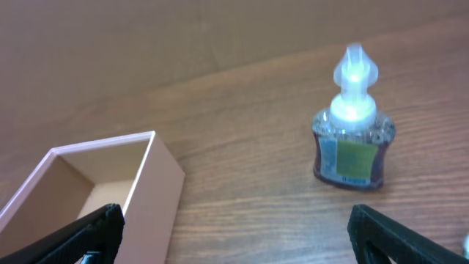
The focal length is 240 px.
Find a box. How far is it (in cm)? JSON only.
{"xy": [121, 169], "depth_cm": 40.0}
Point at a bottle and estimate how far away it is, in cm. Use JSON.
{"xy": [354, 130], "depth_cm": 23.4}
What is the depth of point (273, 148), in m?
0.383
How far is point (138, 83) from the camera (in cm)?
64.4
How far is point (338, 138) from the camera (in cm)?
24.4
